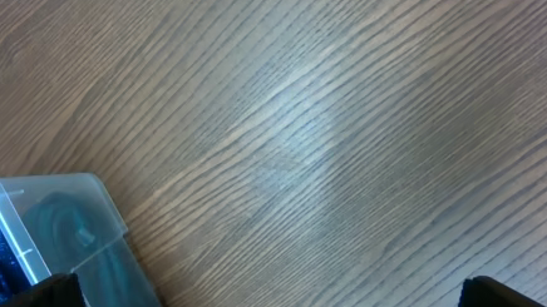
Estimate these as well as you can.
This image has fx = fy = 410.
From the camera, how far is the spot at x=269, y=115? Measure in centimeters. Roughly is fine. 36 cm
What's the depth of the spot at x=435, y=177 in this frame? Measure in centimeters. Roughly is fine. 34 cm
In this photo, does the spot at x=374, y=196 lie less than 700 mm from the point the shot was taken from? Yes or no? yes
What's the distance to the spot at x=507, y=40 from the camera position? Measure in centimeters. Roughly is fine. 32 cm
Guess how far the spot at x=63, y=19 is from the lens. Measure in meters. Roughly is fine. 0.39 m
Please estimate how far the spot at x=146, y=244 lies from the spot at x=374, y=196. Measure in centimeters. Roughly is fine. 22 cm
